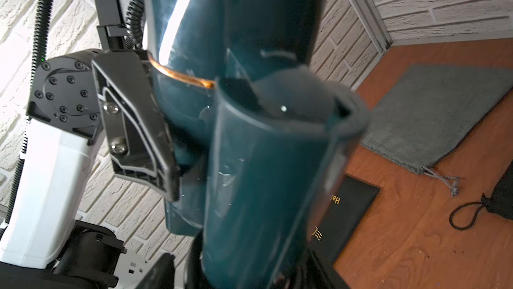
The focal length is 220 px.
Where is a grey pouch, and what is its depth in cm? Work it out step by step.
Position in the image: (434, 114)
Edge pixels: (405, 168), (465, 65)
Apparent size = sqrt((465 - 405)**2 + (168 - 65)**2) = 119 px
Physical size ~ 24.6 cm
Depth = focal length * physical size / apparent size = 220 * 24.6 / 119 = 45.5 cm
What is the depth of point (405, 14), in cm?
57.1
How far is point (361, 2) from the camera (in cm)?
64.5
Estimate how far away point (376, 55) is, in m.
0.73
